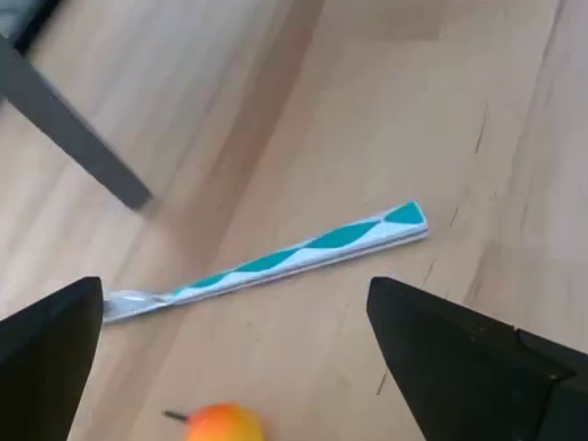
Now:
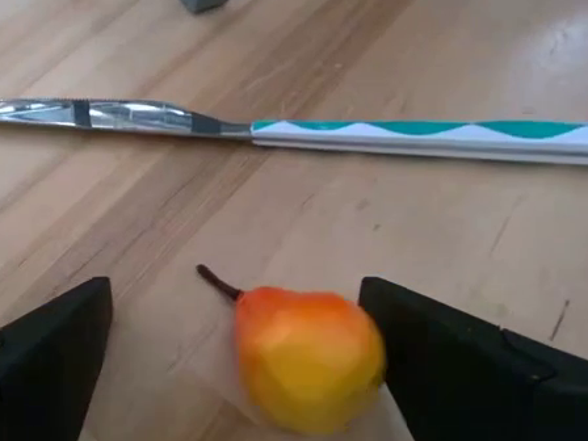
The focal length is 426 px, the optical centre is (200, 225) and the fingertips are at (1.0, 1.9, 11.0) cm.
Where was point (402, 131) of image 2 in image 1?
[257, 270]
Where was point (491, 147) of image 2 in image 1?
[319, 260]
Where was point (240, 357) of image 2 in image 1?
out of view
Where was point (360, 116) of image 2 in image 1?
[243, 255]
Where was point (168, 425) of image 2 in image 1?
out of view
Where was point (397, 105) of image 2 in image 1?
[267, 236]
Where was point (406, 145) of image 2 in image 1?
[265, 276]
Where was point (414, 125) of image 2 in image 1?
[265, 262]
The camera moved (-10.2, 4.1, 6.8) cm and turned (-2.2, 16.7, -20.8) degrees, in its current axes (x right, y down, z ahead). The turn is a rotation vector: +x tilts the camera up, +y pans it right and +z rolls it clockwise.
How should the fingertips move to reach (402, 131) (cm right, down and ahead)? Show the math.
In image 1: (257, 270)
Lens distortion: small
With the camera's turn undone = (257, 270) rotated by (2.2, -16.7, 20.8) degrees = (118, 249)
Disparity in x = 118 - 402 = -284 px
Pixels from centre = 118 - 200 = -82 px
Depth = (focal length * move right - pixels from centre * move ahead) / disparity = (426 * (-10.2) - (-82) * 6.8) / (-284) = (-4345.2 - (-557.6)) / (-284) = -3787.6 / (-284) = 13.3 cm
Right of the camera = (x - centre x) * depth / focal length = (402 - 200) * 13.3 / 426 = 6.3 cm
Down from the camera = (y - centre y) * depth / focal length = (131 - 225) * 13.3 / 426 = -2.9 cm
Offset = (right, down, depth) - fingertips = (6.3, -2.9, 13.3) - (1.0, 1.9, 11.0) = (5.3, -4.8, 2.3) cm
Between the fingers? no
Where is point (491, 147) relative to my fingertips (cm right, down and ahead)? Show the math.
In image 1: (319, 260)
Lens distortion: small
With the camera's turn undone = (319, 260) rotated by (2.2, -16.7, 20.8) degrees = (178, 260)
Disparity in x = 178 - 491 = -313 px
Pixels from centre = 178 - 200 = -22 px
Depth = (focal length * move right - pixels from centre * move ahead) / disparity = (426 * (-10.2) - (-22) * 6.8) / (-313) = (-4345.2 - (-149.6)) / (-313) = -4195.6 / (-313) = 13.4 cm
Right of the camera ~ 9.3 cm
Down from the camera ~ -2.5 cm
Offset = (right, down, depth) - fingertips = (9.3, -2.5, 13.4) - (1.0, 1.9, 11.0) = (8.3, -4.4, 2.4) cm
Between the fingers? no
